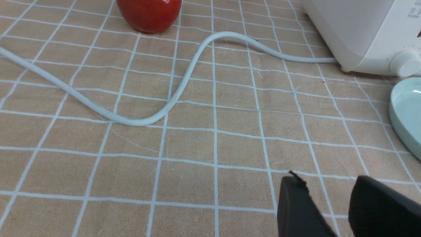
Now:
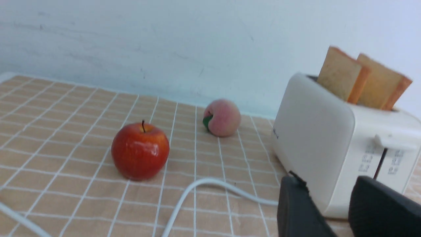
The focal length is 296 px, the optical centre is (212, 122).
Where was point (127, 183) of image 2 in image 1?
[138, 35]
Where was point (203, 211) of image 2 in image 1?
[223, 65]
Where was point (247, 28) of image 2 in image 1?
out of view
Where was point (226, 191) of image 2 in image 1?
[247, 47]
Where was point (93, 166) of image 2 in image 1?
[98, 17]
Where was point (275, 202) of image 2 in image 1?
[301, 59]
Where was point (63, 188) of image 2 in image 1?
[69, 38]
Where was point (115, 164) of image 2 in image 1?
[123, 15]
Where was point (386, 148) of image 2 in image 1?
out of view
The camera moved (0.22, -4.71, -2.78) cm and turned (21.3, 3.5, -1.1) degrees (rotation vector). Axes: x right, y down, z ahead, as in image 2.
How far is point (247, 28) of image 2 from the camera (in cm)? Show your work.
Same point in image 1: out of view, so can't triangulate
Depth: about 68.1 cm
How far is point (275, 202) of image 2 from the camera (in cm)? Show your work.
Same point in image 1: (301, 59)
Lens distortion: small
Corrected for the turn = (301, 59) rotated by (-21.3, -3.5, 1.1) degrees = (281, 172)
Parallax in y = 172 - 202 = -30 px
Pixels from centre = 172 - 122 = 50 px
Depth = (focal length * move down - pixels from centre * move ahead) / parallax = (296 * (-4.71) - 50 * (-2.78)) / (-30) = (-1394.16 - (-139)) / (-30) = -1255.16 / (-30) = 41.8 cm
